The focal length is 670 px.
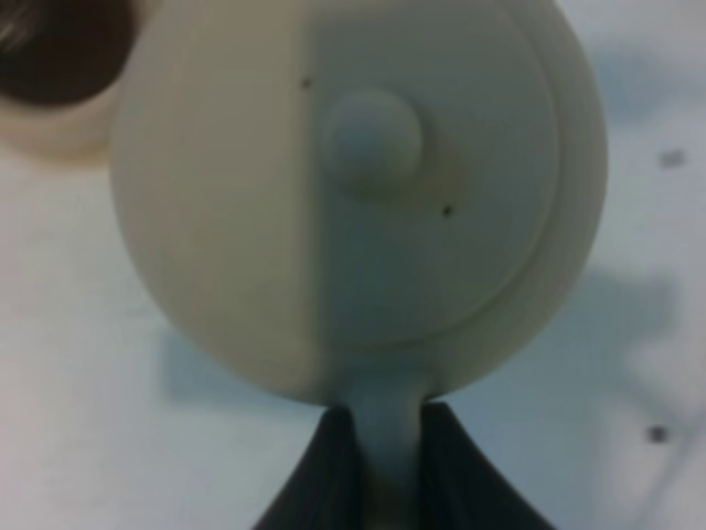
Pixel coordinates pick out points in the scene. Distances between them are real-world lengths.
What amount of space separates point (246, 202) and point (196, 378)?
10.5 centimetres

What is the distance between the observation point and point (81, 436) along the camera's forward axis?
0.713 ft

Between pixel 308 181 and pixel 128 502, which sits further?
pixel 128 502

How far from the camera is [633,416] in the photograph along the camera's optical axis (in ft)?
0.889

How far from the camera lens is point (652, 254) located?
0.273 m

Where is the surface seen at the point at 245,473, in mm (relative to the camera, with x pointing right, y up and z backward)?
(-38, -70, -231)

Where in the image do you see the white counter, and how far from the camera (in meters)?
(89, 363), 0.217 meters

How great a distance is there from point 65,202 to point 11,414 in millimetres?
68

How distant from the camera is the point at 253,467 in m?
0.231

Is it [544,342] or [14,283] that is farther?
[544,342]

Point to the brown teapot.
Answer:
(364, 188)

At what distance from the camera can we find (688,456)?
0.914 feet

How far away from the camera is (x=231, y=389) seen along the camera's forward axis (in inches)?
9.02

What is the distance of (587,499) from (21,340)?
0.701 feet

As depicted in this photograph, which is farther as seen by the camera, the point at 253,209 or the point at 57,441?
the point at 57,441

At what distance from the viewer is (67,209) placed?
0.706 ft

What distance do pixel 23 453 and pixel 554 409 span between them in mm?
187

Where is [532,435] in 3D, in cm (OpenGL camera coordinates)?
(6.8, -6.5, -25.9)

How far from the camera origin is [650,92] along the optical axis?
27.3 centimetres
